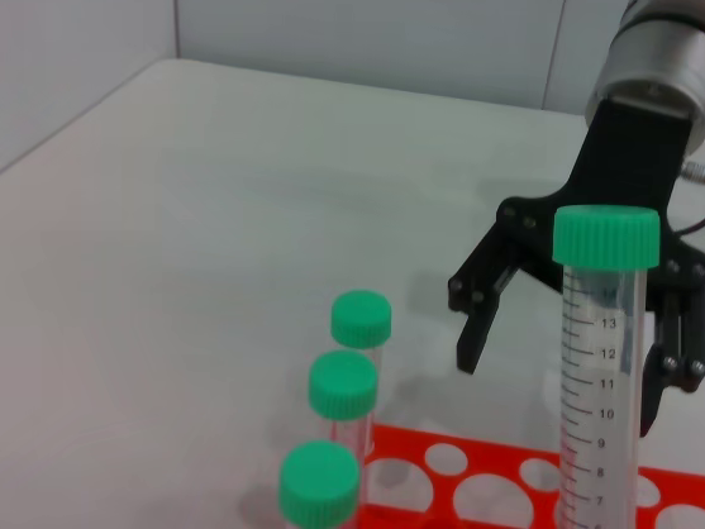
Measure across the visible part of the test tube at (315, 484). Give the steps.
Real size ≈ 2.0 cm
Endpoints: (280, 484), (358, 484)
Apparent size = 358 - 280 = 78 px
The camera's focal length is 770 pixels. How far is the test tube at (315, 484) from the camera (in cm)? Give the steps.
Distance from the camera = focal length · real size / apparent size = 770 · 2.0 / 78 = 19.7 cm
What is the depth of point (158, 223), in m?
0.51
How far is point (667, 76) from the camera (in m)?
0.37
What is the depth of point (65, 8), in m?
0.57
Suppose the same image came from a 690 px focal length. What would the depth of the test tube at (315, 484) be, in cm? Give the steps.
Distance from the camera = focal length · real size / apparent size = 690 · 2.0 / 78 = 17.7 cm
